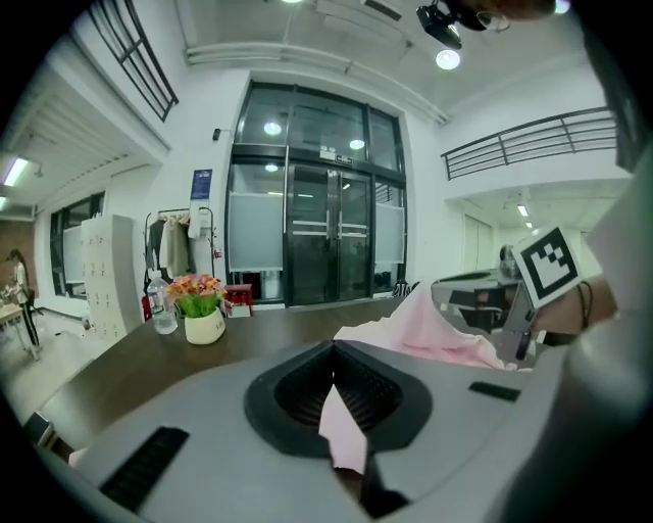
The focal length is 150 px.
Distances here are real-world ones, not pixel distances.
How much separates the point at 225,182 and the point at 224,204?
0.349 m

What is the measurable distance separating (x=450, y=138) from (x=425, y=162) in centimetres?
132.8

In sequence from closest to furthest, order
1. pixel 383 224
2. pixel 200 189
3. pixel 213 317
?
1. pixel 213 317
2. pixel 200 189
3. pixel 383 224

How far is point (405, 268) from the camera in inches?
127.57

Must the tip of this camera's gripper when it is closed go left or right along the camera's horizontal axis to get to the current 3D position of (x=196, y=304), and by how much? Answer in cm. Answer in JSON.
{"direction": "left", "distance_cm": 36.0}

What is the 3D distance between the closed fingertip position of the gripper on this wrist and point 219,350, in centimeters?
39.7

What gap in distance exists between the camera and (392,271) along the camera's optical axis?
3.306 metres

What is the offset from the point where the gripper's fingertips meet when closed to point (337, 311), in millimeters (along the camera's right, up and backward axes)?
(21, -147, -513)

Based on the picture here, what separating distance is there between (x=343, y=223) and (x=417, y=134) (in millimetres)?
3021

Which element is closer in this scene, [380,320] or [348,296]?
[380,320]

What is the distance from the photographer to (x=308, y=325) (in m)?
0.498

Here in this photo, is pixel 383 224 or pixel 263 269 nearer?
pixel 263 269

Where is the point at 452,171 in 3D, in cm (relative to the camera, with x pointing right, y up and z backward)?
(305.2, 229.4, -292.6)

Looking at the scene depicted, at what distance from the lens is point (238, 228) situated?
86.03 inches

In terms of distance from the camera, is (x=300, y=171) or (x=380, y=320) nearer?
(x=380, y=320)

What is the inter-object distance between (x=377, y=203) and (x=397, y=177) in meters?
0.835

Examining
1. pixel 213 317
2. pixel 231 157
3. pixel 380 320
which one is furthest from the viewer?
pixel 231 157

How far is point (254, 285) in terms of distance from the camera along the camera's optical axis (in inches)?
95.05

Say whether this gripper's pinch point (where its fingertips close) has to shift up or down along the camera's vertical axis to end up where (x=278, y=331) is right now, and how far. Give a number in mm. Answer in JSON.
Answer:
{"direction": "down", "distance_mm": 161}

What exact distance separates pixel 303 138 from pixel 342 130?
882mm

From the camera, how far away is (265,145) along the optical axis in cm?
206.0

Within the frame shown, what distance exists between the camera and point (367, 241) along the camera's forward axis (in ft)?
9.523

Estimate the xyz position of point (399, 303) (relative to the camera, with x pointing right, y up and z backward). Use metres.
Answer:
(0.328, -0.196, -0.686)

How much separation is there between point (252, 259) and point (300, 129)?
2532mm

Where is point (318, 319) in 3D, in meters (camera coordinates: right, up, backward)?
(-0.042, -0.206, -0.544)

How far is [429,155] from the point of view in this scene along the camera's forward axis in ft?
9.550

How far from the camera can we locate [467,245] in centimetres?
386.4
